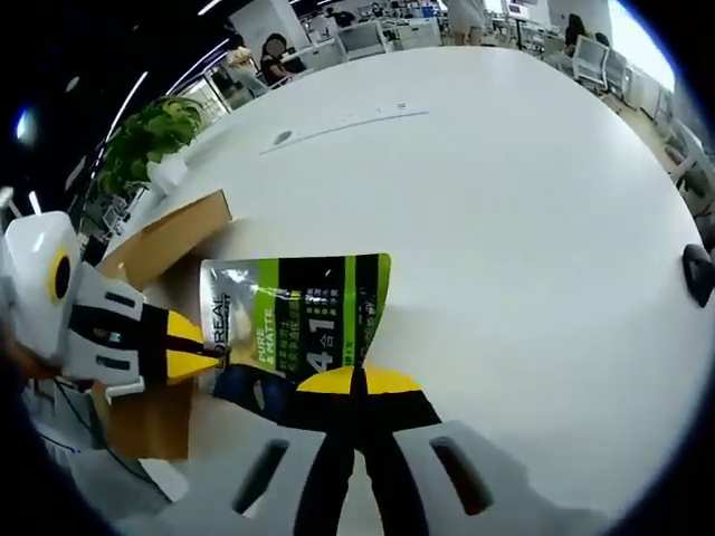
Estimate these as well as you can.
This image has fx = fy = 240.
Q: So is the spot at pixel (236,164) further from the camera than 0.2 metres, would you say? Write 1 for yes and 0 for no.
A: 1
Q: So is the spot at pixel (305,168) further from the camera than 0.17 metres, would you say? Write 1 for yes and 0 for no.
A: 1
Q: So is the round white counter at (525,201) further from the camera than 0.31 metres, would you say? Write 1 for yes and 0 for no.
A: 0
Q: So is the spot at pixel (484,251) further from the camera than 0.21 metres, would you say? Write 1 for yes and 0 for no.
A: 0
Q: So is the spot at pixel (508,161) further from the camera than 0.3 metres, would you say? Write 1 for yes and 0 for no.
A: 0
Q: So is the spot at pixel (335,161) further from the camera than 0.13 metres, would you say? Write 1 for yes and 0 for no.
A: 1
